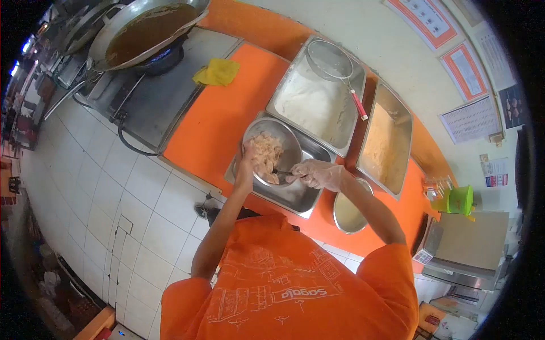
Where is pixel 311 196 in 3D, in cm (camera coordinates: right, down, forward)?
(17.9, 9.7, 60.7)

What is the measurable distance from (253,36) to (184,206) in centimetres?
137.5

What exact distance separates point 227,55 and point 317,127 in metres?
0.539

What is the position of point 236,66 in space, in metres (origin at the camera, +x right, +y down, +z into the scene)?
(-0.108, -0.447, 0.659)

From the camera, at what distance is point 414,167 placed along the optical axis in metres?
0.794

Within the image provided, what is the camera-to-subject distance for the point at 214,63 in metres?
0.648

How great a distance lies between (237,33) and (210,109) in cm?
58.8

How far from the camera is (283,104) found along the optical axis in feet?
2.302

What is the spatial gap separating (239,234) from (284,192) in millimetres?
252

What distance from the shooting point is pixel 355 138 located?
0.694 m

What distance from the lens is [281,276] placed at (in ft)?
0.914

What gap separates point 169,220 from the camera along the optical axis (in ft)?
4.437

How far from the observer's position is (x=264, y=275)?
0.987 ft

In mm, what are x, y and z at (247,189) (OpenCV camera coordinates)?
(-33, 47, 413)

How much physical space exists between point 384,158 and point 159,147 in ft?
3.487

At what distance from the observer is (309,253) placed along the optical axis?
0.359 meters

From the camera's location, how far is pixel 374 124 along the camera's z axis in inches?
29.63

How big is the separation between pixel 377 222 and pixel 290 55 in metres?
0.933
